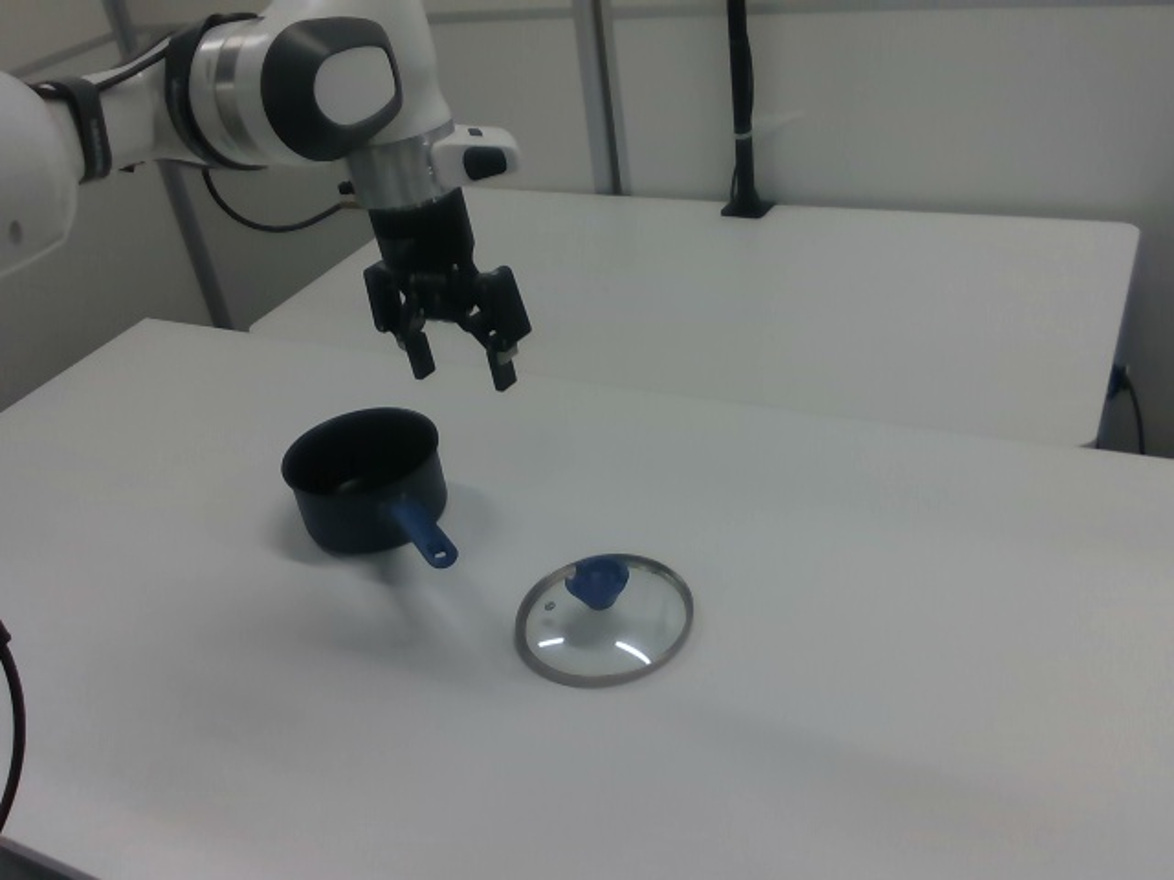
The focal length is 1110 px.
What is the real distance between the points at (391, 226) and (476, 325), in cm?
10.1
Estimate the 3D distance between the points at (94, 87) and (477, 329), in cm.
31.9
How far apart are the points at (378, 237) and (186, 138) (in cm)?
15.9
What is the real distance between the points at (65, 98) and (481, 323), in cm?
33.2
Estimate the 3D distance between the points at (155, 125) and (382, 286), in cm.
22.7
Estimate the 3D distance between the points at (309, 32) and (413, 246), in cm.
18.2
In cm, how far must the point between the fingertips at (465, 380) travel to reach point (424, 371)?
4.3
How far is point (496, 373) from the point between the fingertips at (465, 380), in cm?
5.3
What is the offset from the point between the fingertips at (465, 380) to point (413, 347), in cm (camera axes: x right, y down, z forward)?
-4.5, -2.9, 0.5
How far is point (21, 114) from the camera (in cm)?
56.7
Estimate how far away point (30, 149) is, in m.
0.566
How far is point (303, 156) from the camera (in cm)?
73.8
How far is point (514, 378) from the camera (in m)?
0.915
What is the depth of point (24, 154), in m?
0.563
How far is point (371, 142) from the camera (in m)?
0.819
